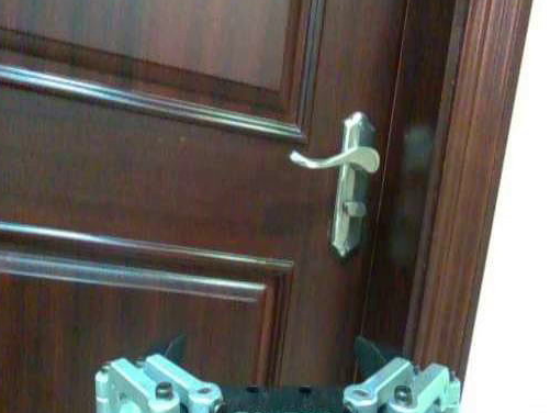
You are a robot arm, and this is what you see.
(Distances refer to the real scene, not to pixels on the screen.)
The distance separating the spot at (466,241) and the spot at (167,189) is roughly 34.3 centimetres.
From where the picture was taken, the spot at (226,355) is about 46.5 centimetres away.
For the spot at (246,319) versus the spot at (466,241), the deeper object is the spot at (246,319).
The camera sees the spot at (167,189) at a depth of 43.0 centimetres.
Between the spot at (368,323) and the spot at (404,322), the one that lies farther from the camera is the spot at (368,323).
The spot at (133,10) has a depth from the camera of 40.6 centimetres.
